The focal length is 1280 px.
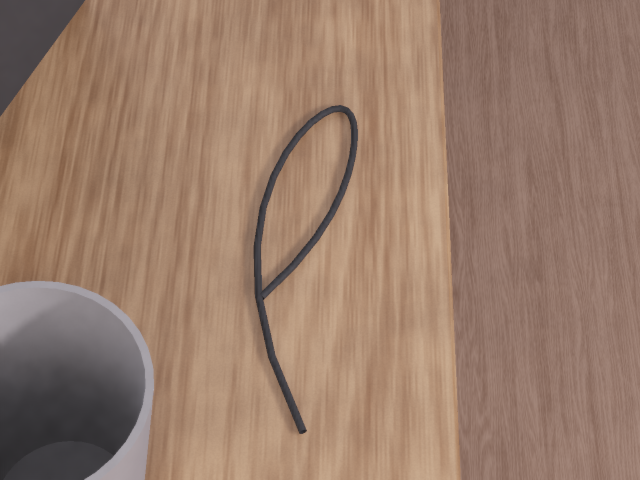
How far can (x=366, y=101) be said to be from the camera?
2.196ft

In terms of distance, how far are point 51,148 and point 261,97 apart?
0.111 m

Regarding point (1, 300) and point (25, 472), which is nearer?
point (1, 300)

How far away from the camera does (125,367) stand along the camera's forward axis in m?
0.486

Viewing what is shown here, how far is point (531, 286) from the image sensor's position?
4.895 feet

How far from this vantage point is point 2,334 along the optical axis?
48.9cm

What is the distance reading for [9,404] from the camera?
1.698 feet

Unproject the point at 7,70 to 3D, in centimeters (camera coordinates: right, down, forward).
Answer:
(-15.9, -8.6, 64.9)

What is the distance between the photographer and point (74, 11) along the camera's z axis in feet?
2.295

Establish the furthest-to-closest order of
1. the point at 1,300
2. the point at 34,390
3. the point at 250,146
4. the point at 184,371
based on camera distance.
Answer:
the point at 250,146
the point at 184,371
the point at 34,390
the point at 1,300

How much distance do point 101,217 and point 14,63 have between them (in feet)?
0.324

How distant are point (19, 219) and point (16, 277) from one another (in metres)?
0.034

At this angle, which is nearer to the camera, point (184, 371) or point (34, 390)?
point (34, 390)

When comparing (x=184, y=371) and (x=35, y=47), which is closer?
(x=184, y=371)

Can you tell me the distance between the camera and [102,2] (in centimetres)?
70.7

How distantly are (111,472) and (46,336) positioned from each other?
8.1cm

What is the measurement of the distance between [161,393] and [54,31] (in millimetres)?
226

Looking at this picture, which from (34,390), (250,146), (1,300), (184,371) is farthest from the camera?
(250,146)

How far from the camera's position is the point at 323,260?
61.0 cm

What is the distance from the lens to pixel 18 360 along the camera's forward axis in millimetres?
503

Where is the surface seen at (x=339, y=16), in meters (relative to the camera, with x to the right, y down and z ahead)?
(0.011, -0.123, 0.705)

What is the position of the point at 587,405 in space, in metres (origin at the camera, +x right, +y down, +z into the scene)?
(0.294, 0.182, 1.403)

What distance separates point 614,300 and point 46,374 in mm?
1070
